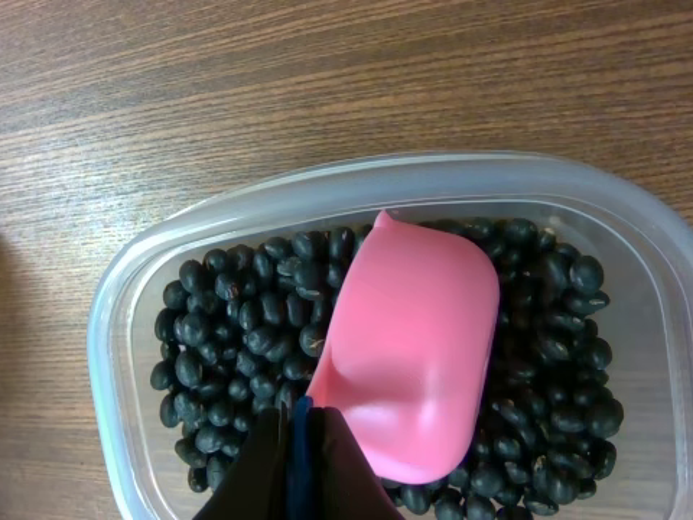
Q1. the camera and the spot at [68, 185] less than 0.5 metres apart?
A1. yes

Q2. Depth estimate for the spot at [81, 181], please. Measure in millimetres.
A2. Estimated at 208 millimetres.

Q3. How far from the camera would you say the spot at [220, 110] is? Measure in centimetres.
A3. Somewhere near 19.2 centimetres.

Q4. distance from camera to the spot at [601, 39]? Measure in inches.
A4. Maybe 6.5 inches.

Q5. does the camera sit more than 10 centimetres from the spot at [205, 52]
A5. yes

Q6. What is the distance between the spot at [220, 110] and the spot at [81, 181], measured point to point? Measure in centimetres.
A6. Just about 7.8 centimetres.

